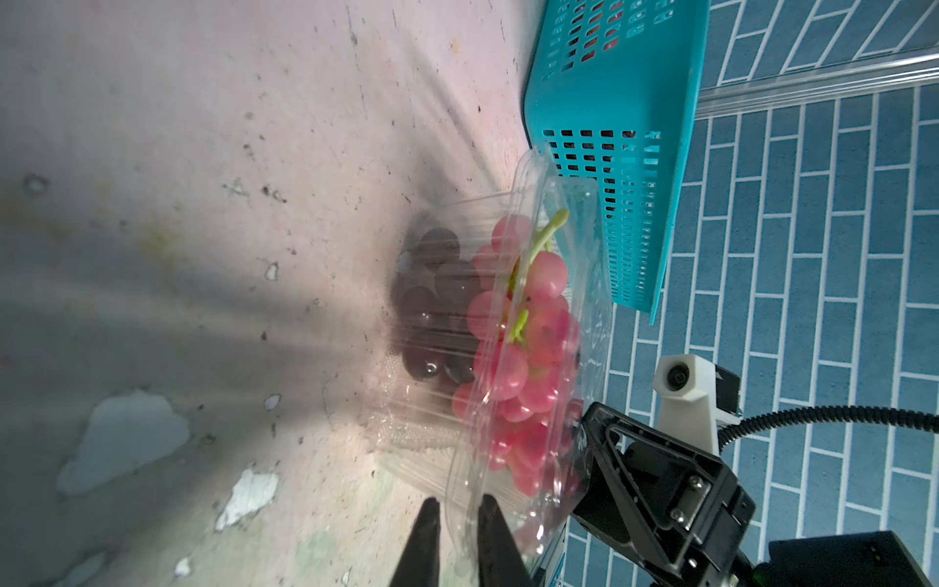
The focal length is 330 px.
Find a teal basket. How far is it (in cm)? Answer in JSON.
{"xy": [614, 80], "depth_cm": 19.4}
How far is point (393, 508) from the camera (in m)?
0.154
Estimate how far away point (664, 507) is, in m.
0.177
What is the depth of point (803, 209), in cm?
52.9
